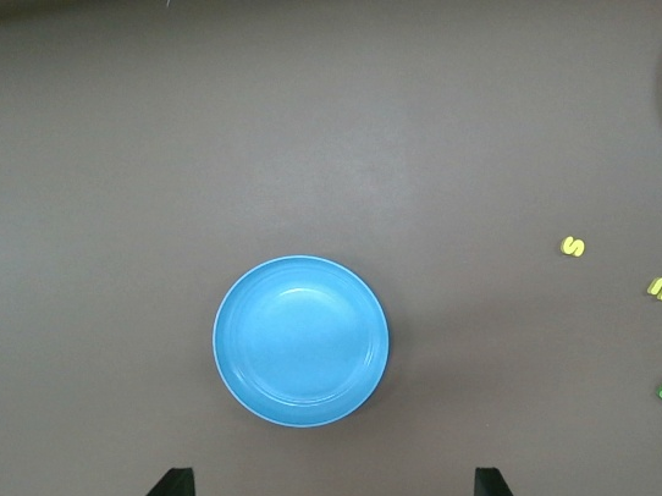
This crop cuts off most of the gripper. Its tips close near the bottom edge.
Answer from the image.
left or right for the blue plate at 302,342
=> left
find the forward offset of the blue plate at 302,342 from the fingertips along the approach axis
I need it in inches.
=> ~15.2 inches
